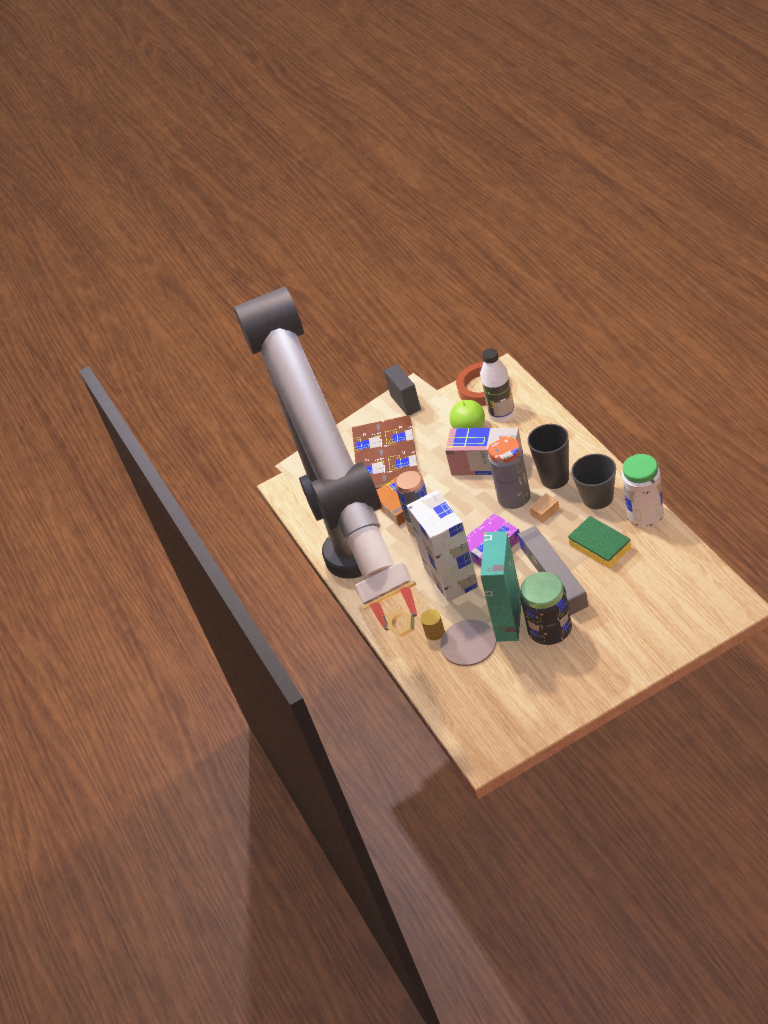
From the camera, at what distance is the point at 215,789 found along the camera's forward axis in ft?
10.775

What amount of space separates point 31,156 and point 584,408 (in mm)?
2570

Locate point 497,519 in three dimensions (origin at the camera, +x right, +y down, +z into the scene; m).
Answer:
(0.210, 0.014, 2.695)

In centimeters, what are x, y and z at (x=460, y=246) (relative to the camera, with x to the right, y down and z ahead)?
(23.3, -81.0, 445.5)

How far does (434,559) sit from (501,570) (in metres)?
0.180

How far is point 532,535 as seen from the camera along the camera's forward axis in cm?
263.5

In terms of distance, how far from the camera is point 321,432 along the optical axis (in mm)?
2385

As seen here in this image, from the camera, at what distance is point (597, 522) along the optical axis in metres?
2.646

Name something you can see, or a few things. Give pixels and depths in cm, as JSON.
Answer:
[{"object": "jar", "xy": [545, 608], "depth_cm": 244.2}, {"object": "coaster", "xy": [468, 642], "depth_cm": 254.8}]

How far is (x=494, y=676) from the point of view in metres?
2.493

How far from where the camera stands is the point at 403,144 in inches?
192.93

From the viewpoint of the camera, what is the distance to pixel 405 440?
9.560 ft

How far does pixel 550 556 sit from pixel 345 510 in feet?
1.417

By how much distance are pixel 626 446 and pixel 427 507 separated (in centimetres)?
132.1

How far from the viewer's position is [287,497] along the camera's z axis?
2892 millimetres

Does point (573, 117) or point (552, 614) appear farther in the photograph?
point (573, 117)

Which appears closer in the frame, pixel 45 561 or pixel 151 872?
pixel 151 872

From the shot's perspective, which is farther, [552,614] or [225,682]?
[225,682]
